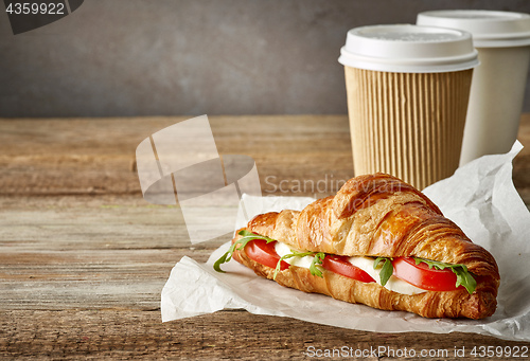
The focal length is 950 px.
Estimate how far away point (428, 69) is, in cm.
66.3
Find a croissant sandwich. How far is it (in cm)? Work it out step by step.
Location: (373, 252)
Opposite edges: (237, 231), (498, 273)
Apparent span = √((498 - 237)² + (273 - 231)²) = 264 px
True span ≈ 14.5 cm
Distance = focal length · true span / apparent span = 950 · 14.5 / 264 = 52.2 cm
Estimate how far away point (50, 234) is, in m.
0.66
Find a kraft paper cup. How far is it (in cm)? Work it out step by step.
Location: (407, 98)
Opposite edges: (407, 24), (411, 183)
Apparent span = √((411 - 407)² + (183 - 24)²) = 159 px
True span ≈ 11.5 cm
Distance = focal length · true span / apparent span = 950 · 11.5 / 159 = 68.7 cm
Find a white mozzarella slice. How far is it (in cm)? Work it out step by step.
Location: (391, 281)
Opposite edges: (350, 257), (426, 291)
Apparent span = √((426 - 350)² + (291 - 257)²) = 83 px
True span ≈ 4.5 cm
Distance = focal length · true span / apparent span = 950 · 4.5 / 83 = 51.5 cm
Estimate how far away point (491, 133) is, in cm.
77.0
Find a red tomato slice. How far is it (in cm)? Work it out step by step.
Location: (424, 275)
Opposite edges: (392, 264), (462, 286)
Apparent span = √((462 - 392)² + (286 - 264)²) = 73 px
True span ≈ 3.9 cm
Distance = focal length · true span / apparent span = 950 · 3.9 / 73 = 50.8 cm
